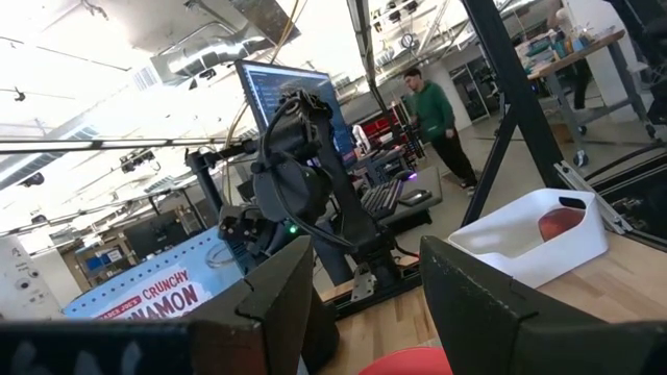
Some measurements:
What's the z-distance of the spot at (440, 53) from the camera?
Maybe 16.4 feet.
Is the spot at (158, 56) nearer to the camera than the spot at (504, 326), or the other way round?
It looks like the spot at (504, 326) is nearer.
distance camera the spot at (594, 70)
It's 11.1 feet away.
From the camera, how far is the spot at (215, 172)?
That's 4.1 feet.
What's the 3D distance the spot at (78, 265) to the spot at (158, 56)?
About 10.2 feet, straight-line.
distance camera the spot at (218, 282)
About 1.4 feet from the camera.
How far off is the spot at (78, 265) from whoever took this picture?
Depth: 14.8 feet.
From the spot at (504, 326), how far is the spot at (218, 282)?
~1.4 feet
